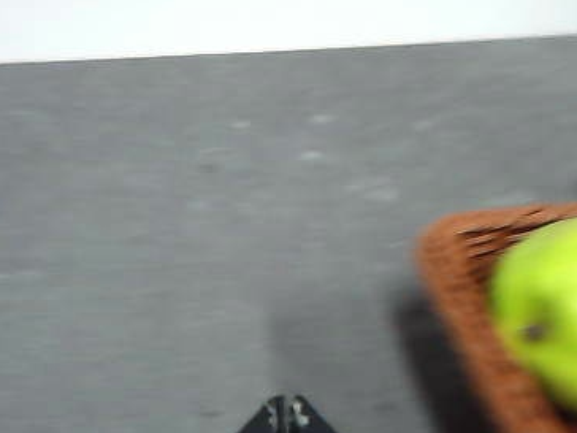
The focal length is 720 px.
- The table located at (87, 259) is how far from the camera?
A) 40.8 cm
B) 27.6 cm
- A) 40.8 cm
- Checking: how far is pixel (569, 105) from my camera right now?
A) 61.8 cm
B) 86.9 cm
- A) 61.8 cm
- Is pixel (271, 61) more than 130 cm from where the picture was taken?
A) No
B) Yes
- A) No
